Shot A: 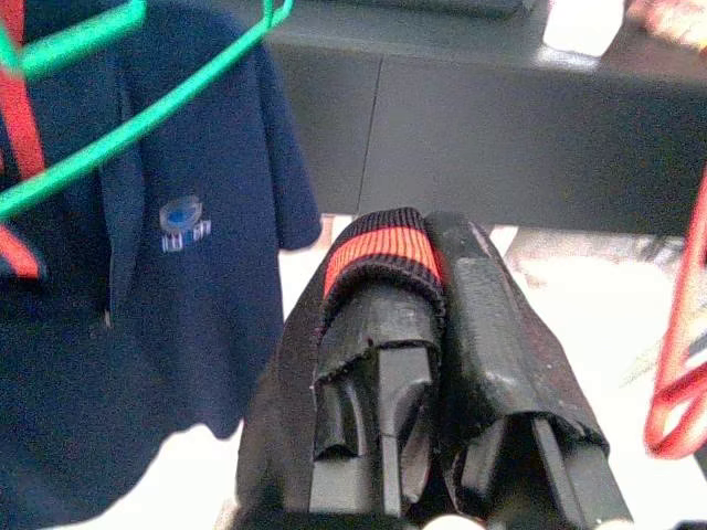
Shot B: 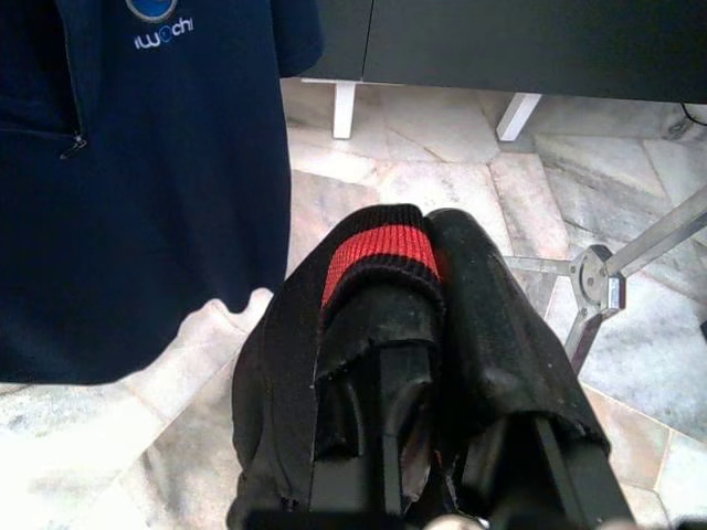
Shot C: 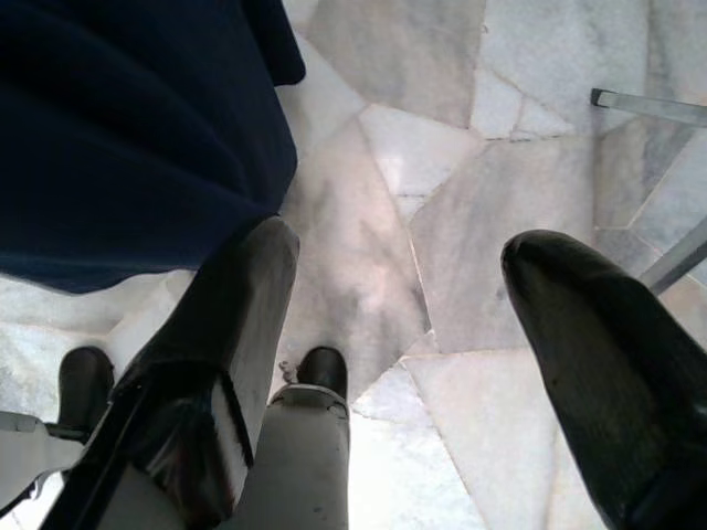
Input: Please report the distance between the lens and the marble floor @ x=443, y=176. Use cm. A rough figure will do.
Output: Approx. 66 cm
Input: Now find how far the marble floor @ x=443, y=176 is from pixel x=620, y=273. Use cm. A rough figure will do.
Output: Approx. 61 cm
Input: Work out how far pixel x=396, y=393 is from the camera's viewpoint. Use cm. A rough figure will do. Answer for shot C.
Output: Approx. 63 cm
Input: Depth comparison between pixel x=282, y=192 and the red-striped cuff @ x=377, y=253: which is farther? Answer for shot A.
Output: Pixel x=282, y=192
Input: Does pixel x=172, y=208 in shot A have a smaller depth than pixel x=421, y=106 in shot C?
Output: Yes
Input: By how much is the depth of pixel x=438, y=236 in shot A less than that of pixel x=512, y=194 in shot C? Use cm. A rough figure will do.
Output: 59 cm
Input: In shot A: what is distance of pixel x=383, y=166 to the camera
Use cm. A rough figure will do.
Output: Approx. 74 cm
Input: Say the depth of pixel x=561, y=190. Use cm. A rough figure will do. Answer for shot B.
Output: Approx. 99 cm
